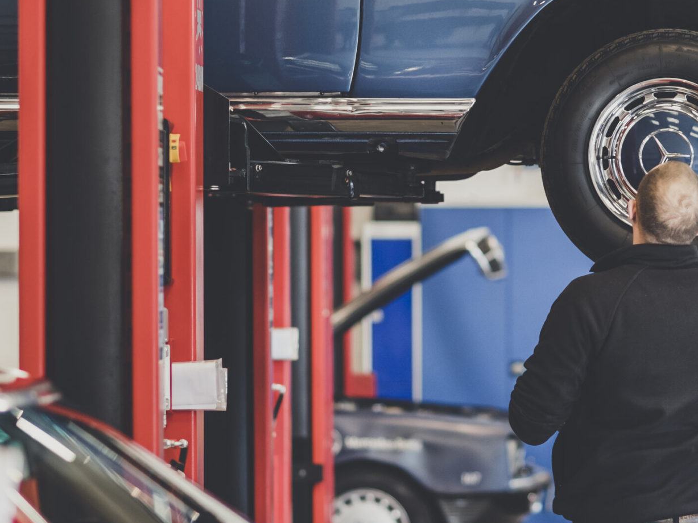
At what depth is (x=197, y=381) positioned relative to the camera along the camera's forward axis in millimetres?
7023

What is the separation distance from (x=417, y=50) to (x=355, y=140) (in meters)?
0.35

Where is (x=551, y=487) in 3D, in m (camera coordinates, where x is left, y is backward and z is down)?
(-1.50, -19.70, 1.68)

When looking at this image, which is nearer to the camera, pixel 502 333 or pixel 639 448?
pixel 639 448

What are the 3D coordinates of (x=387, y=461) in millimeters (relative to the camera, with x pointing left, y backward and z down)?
(-238, -16578, 1247)

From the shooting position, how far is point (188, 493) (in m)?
5.02

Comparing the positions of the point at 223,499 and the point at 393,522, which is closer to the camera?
the point at 223,499

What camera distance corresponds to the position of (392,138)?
7.98 metres

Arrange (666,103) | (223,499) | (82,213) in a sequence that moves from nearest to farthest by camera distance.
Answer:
(82,213) → (666,103) → (223,499)

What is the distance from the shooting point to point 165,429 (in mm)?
7052

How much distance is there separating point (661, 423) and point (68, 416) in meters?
1.93

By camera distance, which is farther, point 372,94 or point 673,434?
point 372,94

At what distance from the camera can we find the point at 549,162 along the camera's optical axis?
7687 millimetres

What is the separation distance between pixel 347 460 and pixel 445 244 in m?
2.45

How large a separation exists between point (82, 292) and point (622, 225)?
194 centimetres

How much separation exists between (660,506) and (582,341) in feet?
1.43

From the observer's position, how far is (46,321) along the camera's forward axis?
20.4 ft

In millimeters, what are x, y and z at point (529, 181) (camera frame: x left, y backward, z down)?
(-1528, -22450, -682)

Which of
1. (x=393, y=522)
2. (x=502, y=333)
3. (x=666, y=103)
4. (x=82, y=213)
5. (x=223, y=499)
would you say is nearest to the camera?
(x=82, y=213)

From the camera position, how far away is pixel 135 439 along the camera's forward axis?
6.43 metres

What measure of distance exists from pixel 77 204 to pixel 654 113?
208cm

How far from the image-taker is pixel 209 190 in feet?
25.8

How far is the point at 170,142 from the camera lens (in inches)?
277
